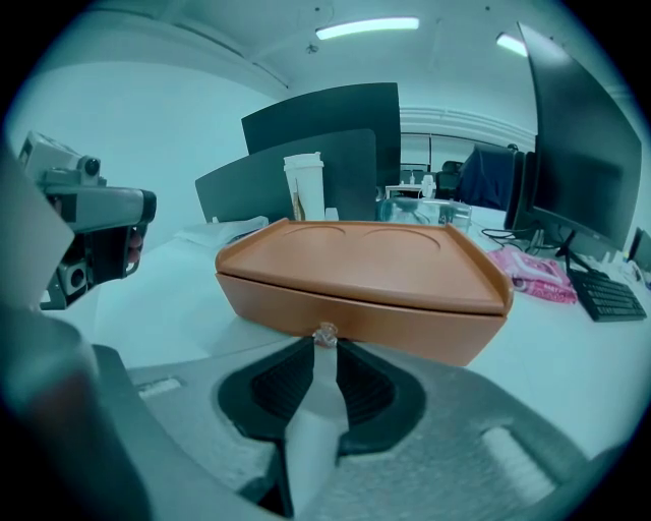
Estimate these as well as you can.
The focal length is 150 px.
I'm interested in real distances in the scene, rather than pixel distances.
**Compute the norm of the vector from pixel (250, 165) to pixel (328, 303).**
54.4 cm

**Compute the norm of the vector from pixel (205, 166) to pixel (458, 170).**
299.2 cm

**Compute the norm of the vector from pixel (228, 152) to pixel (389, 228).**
200.3 cm

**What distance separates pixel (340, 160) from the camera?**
35.0 cm

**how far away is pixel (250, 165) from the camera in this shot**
43.8 cm

